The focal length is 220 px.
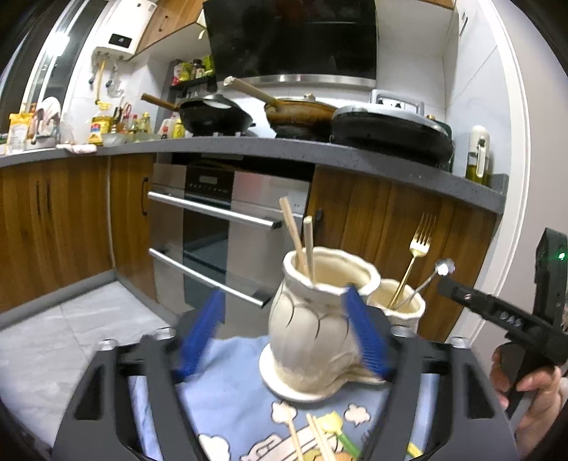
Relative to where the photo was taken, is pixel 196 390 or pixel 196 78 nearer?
pixel 196 390

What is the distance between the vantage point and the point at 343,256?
0.211 m

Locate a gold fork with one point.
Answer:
(417, 248)

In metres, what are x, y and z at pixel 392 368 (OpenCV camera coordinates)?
(0.039, 0.049, 0.061)

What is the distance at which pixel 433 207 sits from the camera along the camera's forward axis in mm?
372

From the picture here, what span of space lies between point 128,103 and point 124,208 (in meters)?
0.889

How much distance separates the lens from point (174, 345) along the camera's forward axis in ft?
0.226

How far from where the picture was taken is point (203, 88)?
3.658 ft

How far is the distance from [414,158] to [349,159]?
13.7 cm

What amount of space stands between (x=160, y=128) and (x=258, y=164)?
1113mm

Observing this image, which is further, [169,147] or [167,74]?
[167,74]

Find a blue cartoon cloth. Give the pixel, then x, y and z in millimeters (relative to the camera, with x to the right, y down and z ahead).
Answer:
(227, 394), at (-60, 169, 181)

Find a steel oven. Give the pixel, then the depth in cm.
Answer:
[227,227], 58.2 cm

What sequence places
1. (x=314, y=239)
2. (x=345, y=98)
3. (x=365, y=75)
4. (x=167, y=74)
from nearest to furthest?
(x=314, y=239) → (x=365, y=75) → (x=345, y=98) → (x=167, y=74)

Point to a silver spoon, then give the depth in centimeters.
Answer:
(443, 267), 20.5 centimeters

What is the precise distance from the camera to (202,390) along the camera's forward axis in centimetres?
17.5

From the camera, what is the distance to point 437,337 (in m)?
0.406

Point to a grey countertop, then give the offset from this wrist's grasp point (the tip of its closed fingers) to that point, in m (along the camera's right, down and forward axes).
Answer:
(284, 149), offset (0.001, -0.217, 0.315)

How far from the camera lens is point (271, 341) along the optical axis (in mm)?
188

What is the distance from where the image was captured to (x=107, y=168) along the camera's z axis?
82.7 cm

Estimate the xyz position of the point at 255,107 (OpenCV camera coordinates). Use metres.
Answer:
(-0.156, -0.691, 1.045)

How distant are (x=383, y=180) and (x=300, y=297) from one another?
1.139 ft
